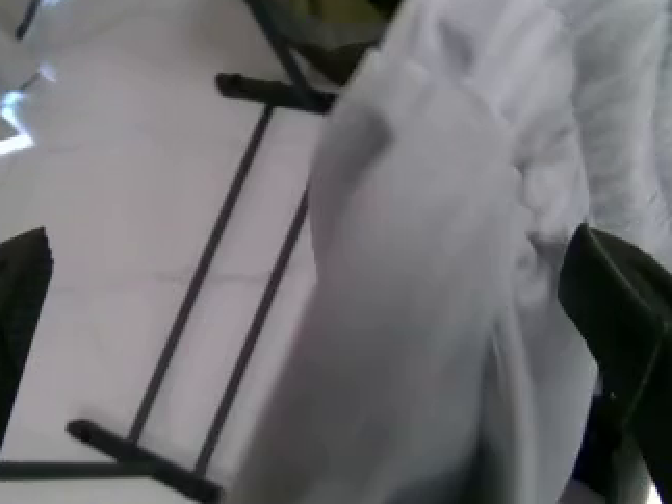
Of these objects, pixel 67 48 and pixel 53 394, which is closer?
pixel 53 394

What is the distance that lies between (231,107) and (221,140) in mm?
72

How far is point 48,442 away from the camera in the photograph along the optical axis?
47.01 inches

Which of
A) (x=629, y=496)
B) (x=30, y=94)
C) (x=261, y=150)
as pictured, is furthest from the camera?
(x=30, y=94)

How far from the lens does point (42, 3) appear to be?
4.984ft

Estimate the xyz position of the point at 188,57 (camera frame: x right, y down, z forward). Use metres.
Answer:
(-0.309, -0.405, 1.383)

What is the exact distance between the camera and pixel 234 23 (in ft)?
4.513

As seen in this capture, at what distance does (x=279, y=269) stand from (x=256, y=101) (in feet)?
1.109

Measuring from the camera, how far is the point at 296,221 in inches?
47.26

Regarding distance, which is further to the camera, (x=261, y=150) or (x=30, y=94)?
(x=30, y=94)

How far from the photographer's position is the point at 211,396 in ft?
3.763

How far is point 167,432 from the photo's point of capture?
1145 mm

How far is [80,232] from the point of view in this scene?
1.320 m

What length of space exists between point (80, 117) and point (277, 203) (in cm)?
52.1

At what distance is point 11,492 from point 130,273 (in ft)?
1.522

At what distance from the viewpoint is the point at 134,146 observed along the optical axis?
4.432 ft

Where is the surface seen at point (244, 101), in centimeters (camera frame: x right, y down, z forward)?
(-18.1, -29.4, 131.0)

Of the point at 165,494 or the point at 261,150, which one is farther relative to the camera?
the point at 261,150

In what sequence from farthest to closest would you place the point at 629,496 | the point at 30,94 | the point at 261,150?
the point at 30,94 > the point at 261,150 > the point at 629,496

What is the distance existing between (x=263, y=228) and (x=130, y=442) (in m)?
0.452

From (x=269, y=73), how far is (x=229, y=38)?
0.137m

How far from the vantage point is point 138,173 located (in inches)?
52.25

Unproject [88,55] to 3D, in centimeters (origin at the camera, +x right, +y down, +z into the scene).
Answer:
(-55.3, -44.0, 145.3)
